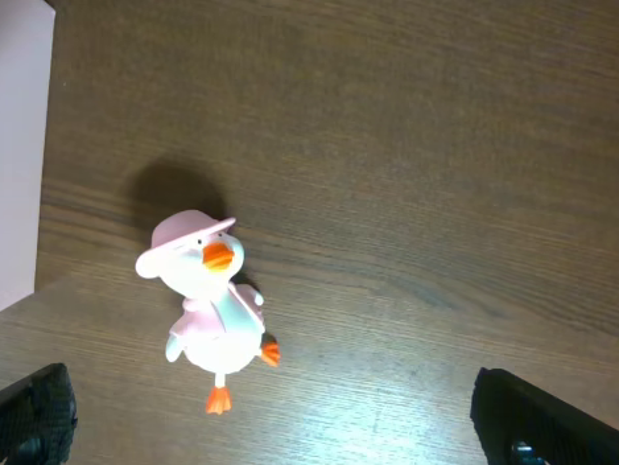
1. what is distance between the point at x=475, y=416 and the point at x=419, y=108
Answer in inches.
9.7 inches
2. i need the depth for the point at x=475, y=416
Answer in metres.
0.099 metres
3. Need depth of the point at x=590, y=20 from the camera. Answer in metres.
0.316 metres
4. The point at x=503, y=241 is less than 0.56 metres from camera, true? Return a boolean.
true
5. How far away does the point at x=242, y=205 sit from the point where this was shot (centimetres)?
29.5 centimetres
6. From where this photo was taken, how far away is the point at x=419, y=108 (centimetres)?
30.5 centimetres
